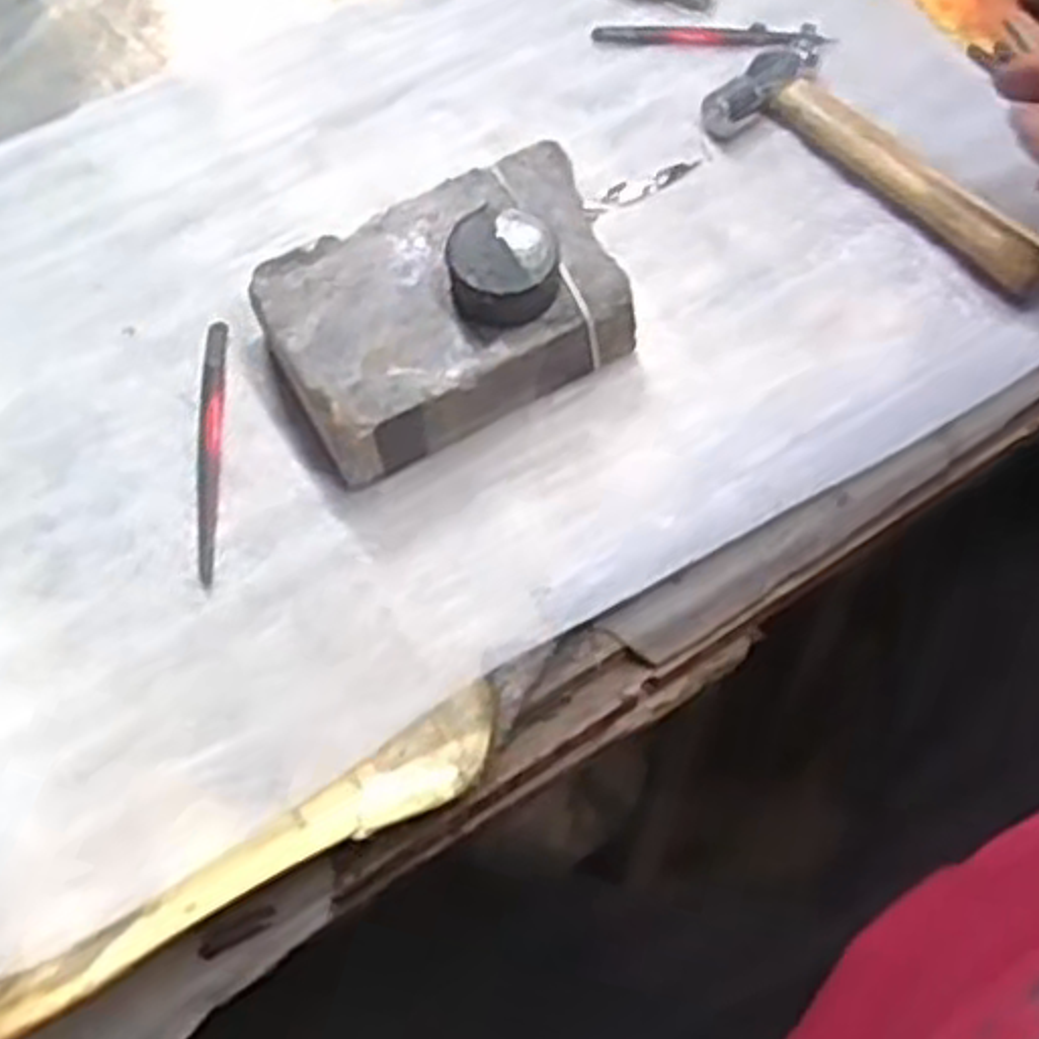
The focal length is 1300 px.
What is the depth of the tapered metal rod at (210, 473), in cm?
45.9
